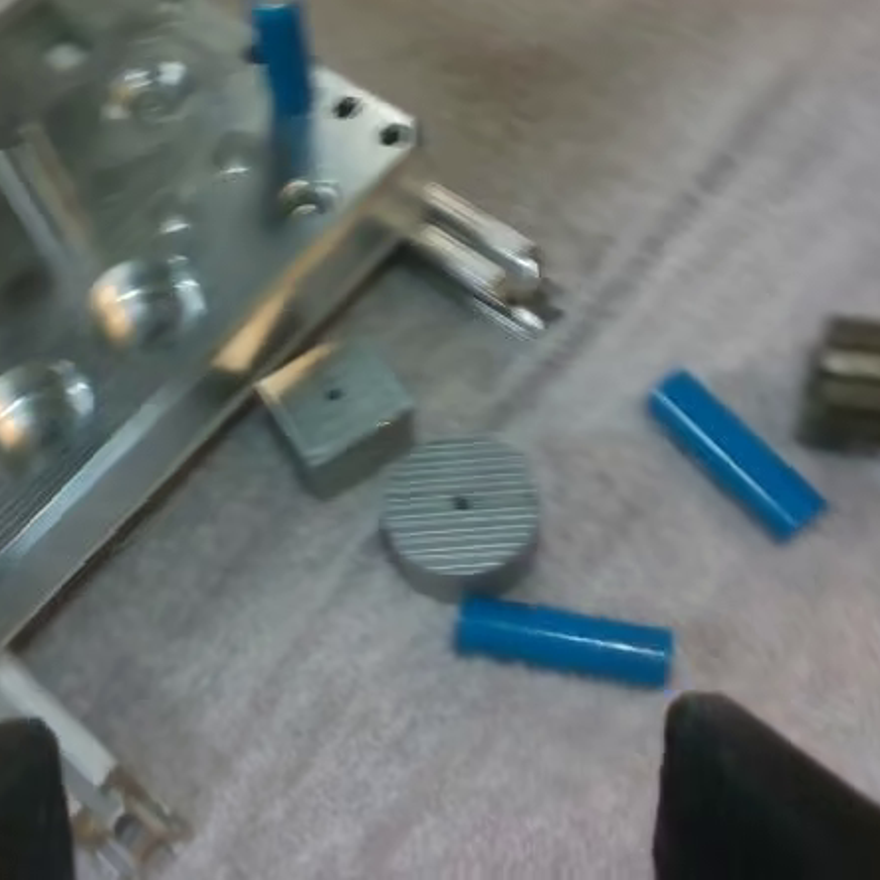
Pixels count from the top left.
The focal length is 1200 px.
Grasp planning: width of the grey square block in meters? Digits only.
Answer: 0.043
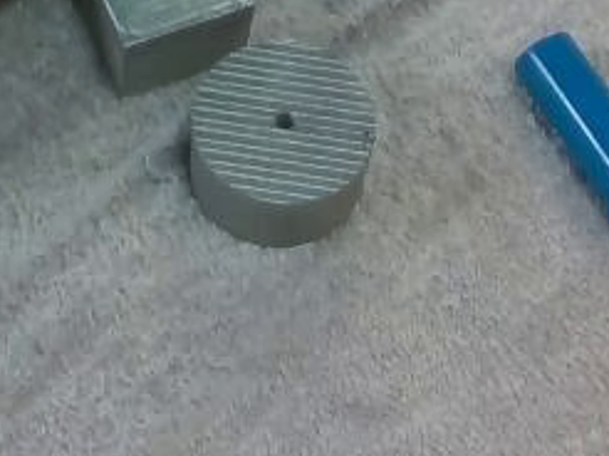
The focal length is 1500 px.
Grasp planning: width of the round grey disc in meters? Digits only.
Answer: 0.047
